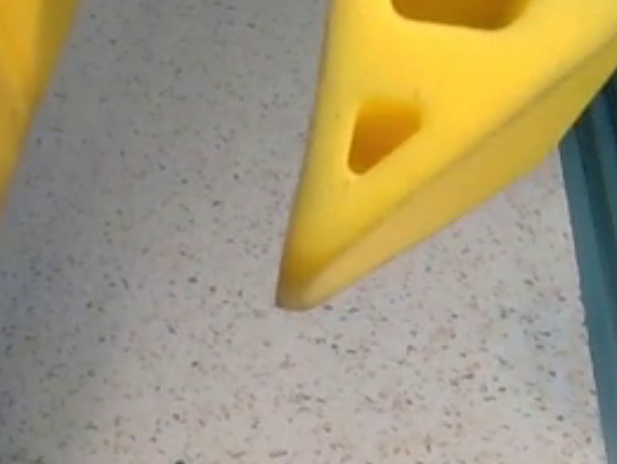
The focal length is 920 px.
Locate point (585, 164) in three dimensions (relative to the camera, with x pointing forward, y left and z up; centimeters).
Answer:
(43.8, -12.1, 2.8)

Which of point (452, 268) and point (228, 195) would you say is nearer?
point (452, 268)

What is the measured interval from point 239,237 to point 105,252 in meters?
0.059

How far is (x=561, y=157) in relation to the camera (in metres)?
0.440

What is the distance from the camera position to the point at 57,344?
13.91 inches

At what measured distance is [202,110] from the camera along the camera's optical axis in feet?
1.561

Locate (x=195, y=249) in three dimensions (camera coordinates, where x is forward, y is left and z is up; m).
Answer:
(0.395, 0.049, -0.008)

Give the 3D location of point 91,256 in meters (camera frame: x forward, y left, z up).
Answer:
(0.393, 0.094, -0.010)

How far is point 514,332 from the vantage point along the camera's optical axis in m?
0.355

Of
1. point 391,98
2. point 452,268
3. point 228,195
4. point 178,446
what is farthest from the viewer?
point 228,195

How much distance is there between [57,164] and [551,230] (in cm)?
22.7

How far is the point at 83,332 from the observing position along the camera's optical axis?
0.358m

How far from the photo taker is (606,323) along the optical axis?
1.193 ft

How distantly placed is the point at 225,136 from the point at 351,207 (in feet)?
1.275

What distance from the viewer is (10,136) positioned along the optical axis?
0.304 feet

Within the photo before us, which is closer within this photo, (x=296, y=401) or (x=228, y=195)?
(x=296, y=401)

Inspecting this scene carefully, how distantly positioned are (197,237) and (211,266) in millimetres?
20

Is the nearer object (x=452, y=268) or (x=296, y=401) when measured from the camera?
(x=296, y=401)

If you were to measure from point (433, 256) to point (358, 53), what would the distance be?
1.042ft

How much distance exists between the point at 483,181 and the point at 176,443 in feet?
0.830

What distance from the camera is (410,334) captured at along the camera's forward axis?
1.164 feet

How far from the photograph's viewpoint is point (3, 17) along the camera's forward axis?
0.283ft

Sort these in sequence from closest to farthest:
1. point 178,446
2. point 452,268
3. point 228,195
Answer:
point 178,446 → point 452,268 → point 228,195
